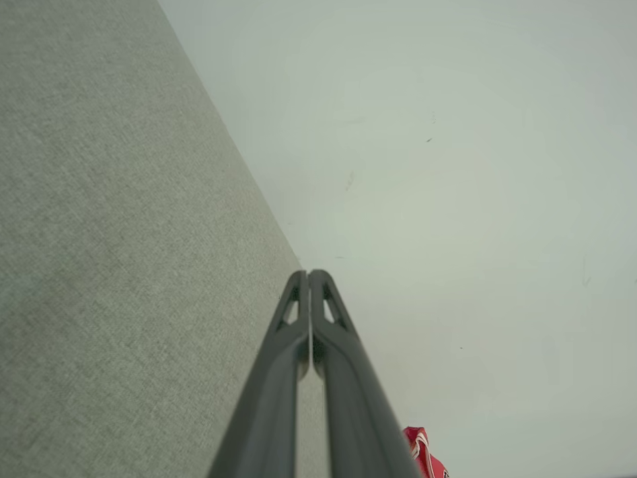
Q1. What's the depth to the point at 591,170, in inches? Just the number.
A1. 25.3

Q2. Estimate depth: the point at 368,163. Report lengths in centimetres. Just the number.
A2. 64.1

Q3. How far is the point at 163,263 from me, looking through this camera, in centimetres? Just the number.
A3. 18.8

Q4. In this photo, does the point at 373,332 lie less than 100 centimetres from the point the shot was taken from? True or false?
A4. True

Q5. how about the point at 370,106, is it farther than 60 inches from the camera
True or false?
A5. False

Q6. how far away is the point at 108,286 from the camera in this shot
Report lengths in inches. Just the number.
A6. 5.9

